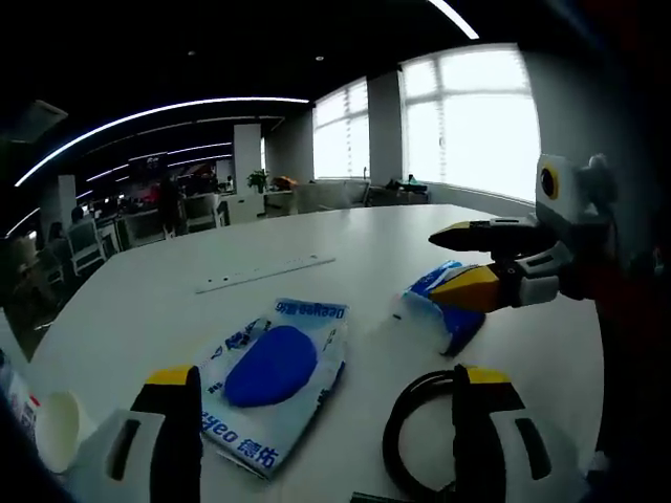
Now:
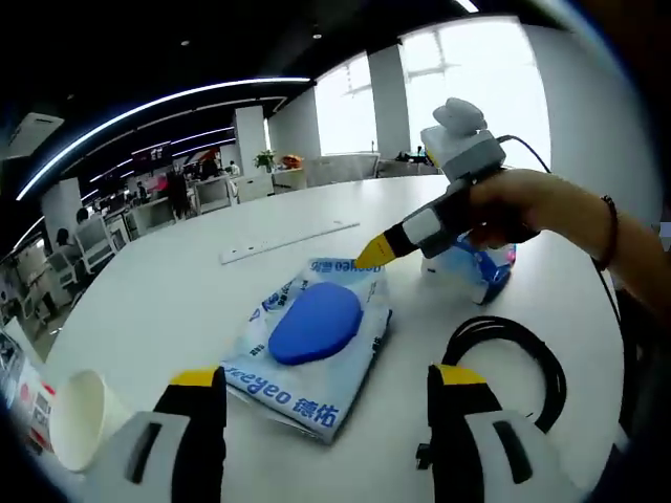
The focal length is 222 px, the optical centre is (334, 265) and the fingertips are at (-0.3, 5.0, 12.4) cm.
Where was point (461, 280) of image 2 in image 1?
[427, 328]
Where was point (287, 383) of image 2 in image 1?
[236, 423]
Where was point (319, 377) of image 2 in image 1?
[265, 421]
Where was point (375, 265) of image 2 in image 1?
[339, 310]
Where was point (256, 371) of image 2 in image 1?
[209, 409]
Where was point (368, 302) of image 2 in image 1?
[324, 351]
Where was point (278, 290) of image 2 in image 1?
[242, 329]
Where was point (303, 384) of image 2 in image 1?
[250, 426]
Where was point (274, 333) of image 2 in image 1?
[232, 373]
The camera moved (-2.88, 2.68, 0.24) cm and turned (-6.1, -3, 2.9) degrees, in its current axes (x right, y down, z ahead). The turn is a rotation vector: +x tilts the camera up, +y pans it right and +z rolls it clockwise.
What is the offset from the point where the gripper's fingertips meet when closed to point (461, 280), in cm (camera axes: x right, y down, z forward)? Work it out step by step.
Same point in image 1: (427, 328)
Lens distortion: too large to triangulate
Depth ≈ 23.6 cm
Right of the camera ≈ 15.5 cm
Down from the camera ≈ 1.8 cm
Offset = (right, down, depth) − fingertips = (15.5, 1.8, 23.6) − (-0.3, 5.0, 12.4) = (15.8, -3.2, 11.2) cm
Would closing now pinch that exact spot? no
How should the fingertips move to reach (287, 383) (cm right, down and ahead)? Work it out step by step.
Same point in image 1: (236, 423)
Lens distortion: too large to triangulate
Depth ≈ 14.0 cm
Right of the camera ≈ -3.3 cm
Down from the camera ≈ 8.4 cm
Offset = (right, down, depth) − fingertips = (-3.3, 8.4, 14.0) − (-0.3, 5.0, 12.4) = (-3.0, 3.4, 1.6) cm
Would closing now pinch that exact spot? no
